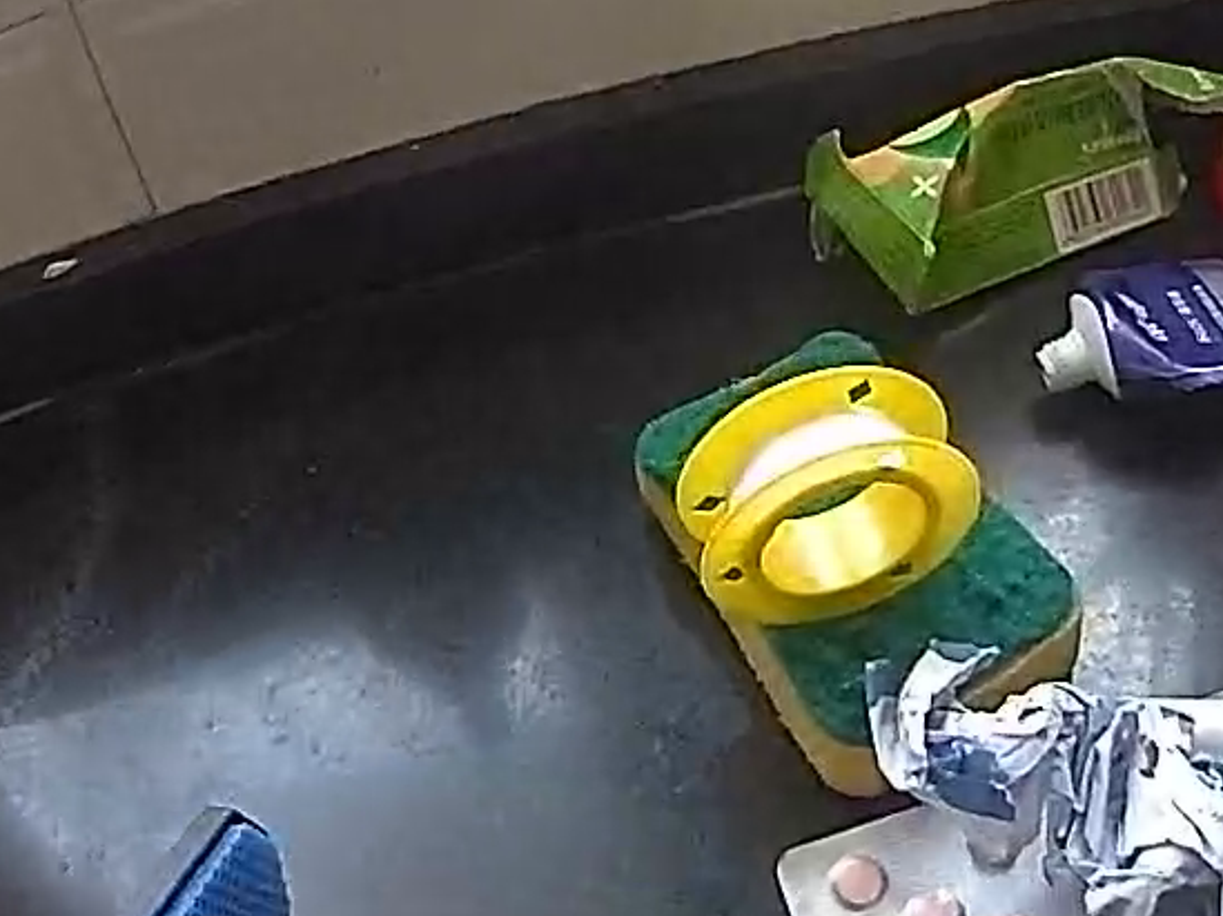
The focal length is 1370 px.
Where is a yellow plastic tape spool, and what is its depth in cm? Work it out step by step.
Location: (823, 495)
Endpoints: (701, 547), (947, 442)
Size in the image = √((947 − 701)² + (547 − 442)²) = 267 px
True size ≈ 4.9 cm
Distance = focal length × true size / size in the image = 1370 × 4.9 / 267 = 25.1 cm
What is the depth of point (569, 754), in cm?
29.1
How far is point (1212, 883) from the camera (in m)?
0.219
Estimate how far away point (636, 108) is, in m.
0.384
